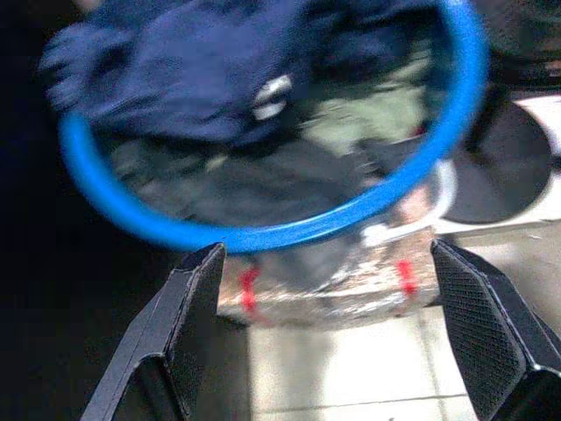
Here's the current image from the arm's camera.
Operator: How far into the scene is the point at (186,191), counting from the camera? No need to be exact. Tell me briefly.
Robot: The z-distance from the camera to the point at (186,191) is 26 cm.
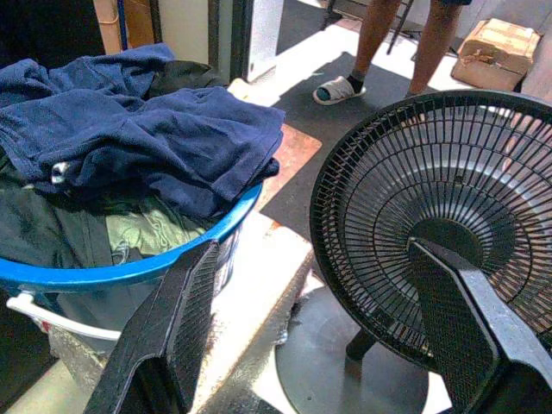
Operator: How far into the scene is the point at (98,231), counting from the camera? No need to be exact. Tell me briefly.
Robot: The z-distance from the camera to the point at (98,231) is 35 cm.
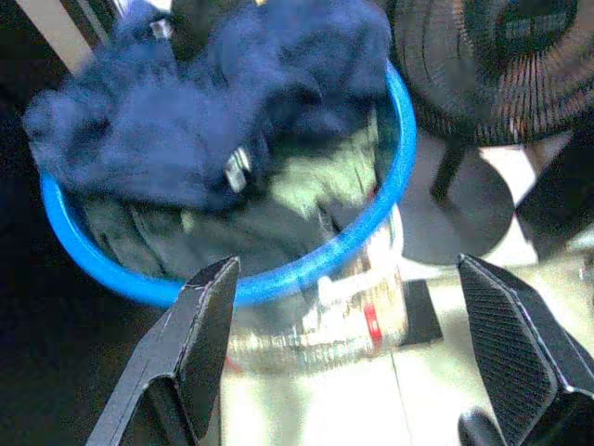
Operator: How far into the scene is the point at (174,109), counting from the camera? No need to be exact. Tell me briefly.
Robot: The z-distance from the camera to the point at (174,109) is 31 cm.
